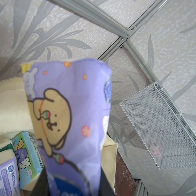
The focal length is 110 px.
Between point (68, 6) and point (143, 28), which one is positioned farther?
point (143, 28)

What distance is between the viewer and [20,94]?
0.703ft

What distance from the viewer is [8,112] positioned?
0.22m

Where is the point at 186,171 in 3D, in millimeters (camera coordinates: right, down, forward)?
(420, 339, 639)

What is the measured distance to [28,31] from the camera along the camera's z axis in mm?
265

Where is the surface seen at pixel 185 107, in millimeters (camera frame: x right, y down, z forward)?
(384, 42, 593)

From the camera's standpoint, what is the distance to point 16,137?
0.29 m

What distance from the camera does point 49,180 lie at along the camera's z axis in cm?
5.6

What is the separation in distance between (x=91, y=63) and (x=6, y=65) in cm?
39.6

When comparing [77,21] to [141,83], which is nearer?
[77,21]

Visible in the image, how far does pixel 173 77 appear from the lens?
58.8cm

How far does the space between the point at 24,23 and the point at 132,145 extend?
789mm

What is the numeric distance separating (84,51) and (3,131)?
459 millimetres

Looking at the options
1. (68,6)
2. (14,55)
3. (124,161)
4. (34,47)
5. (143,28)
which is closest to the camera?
(68,6)

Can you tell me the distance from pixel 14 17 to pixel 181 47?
2.078 feet

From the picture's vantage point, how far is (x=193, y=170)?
2.052 feet

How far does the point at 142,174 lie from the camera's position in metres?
0.76
